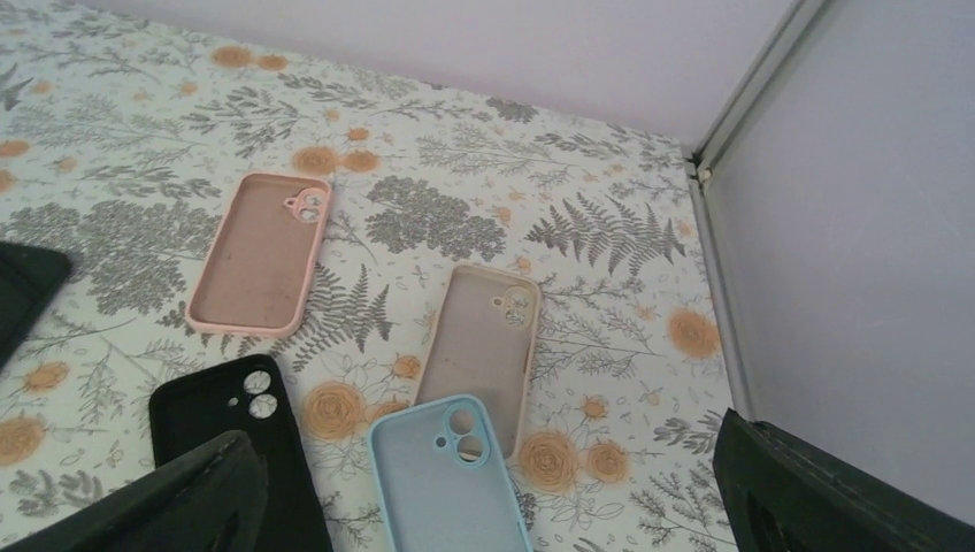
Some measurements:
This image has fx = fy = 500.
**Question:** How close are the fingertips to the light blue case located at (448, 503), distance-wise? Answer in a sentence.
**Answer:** The distance from the fingertips to the light blue case located at (448, 503) is 23.2 centimetres.

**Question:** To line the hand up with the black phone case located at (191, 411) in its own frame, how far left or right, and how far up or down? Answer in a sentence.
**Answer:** To center the black phone case located at (191, 411) on the tool axis, the gripper moves 19.1 centimetres left and 13.1 centimetres down.

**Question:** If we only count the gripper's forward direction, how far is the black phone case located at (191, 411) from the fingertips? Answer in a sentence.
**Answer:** Along the gripper's pointing direction, the black phone case located at (191, 411) lies ahead of the fingertips by 16.2 centimetres.

